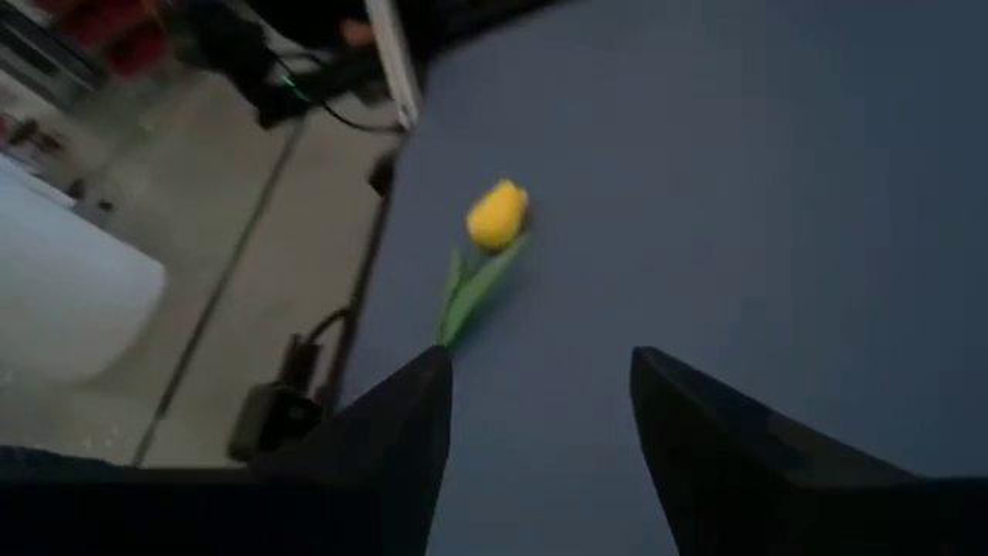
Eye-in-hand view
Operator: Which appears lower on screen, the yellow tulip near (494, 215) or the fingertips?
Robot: In the photo, the fingertips appear lower than the yellow tulip near (494, 215).
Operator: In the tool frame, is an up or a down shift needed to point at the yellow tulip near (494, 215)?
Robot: It's down.
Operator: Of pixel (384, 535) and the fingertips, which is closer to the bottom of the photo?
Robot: Pixel (384, 535) is closer to the bottom edge than the fingertips.
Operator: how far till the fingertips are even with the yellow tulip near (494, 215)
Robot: That'd be 9.0 inches.
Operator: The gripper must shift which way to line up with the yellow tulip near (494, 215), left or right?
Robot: My answer: left.
